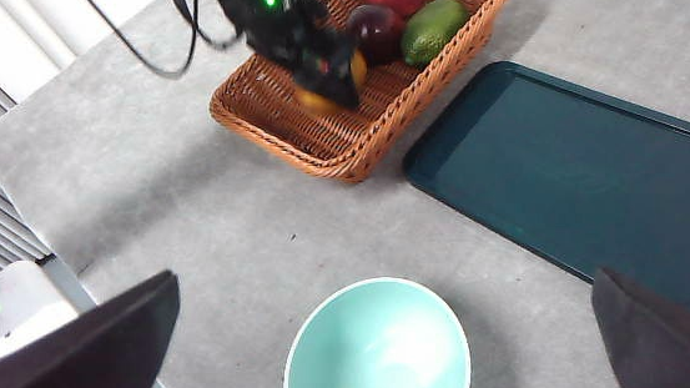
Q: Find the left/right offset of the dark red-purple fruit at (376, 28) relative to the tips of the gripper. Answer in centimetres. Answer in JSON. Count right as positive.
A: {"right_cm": -0.9}
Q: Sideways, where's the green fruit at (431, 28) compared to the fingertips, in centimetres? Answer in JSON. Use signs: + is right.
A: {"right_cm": 4.3}
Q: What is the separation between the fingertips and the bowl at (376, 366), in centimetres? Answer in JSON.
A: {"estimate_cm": 30.8}
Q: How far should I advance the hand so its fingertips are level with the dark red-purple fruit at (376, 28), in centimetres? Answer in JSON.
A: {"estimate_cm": 44.6}
